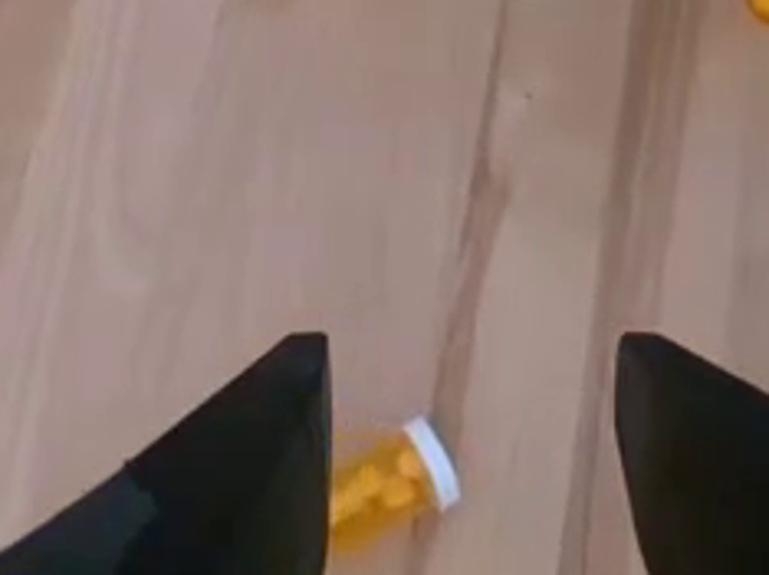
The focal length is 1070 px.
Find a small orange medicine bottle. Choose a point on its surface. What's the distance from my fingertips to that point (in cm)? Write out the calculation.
Where the fingertips would meet: pixel (481, 386), depth ≈ 11.0 cm
Small orange medicine bottle: pixel (399, 484), depth ≈ 30.9 cm
Ahead = object depth − fingertip depth = 30.9 − 11.0 = 19.9 cm
Right of the fingertips ≈ -0.5 cm
Down from the fingertips ≈ 6.3 cm
Total distance = √(ahead² + right² + down²) = √(19.9² + (-0.5)² + 6.3²) = 20.9 cm
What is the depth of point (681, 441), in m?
0.087
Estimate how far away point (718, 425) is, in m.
0.082
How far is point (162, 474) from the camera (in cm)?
7.5
